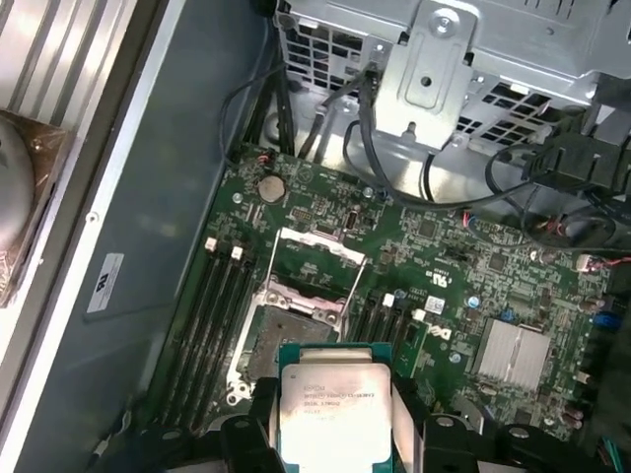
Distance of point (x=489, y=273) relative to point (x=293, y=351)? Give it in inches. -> approx. 7.9 inches
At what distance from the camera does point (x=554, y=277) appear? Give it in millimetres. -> approx. 294 millimetres
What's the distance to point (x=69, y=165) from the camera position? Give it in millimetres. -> approx. 331 millimetres
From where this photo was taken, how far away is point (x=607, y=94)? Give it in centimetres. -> approx. 21.8 centimetres
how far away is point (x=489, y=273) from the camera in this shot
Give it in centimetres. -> approx. 29.6 centimetres
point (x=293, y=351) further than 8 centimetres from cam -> yes
